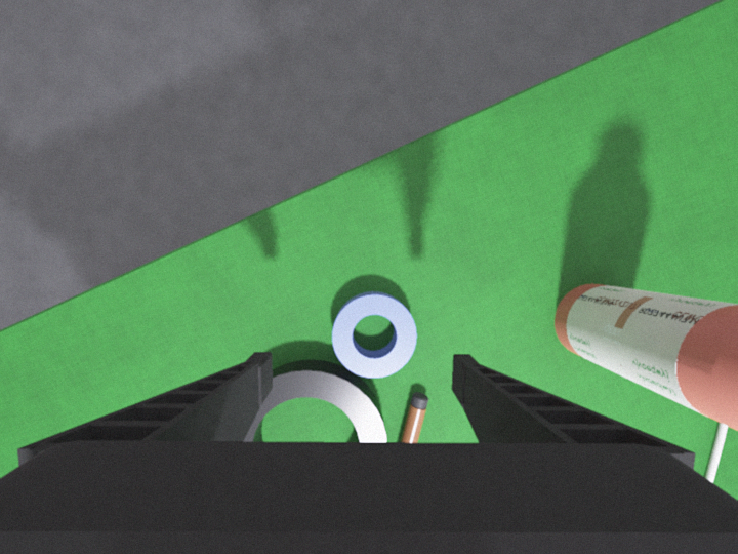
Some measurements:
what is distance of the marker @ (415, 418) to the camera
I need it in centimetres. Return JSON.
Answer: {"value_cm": 25.0}
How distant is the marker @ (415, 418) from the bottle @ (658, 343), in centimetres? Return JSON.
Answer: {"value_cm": 15.5}
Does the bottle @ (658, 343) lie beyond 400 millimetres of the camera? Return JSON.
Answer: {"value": false}
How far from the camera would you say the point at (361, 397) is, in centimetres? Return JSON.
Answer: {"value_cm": 23.5}
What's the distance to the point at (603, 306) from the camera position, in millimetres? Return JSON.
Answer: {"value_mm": 217}
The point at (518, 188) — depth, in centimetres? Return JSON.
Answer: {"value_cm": 25.1}
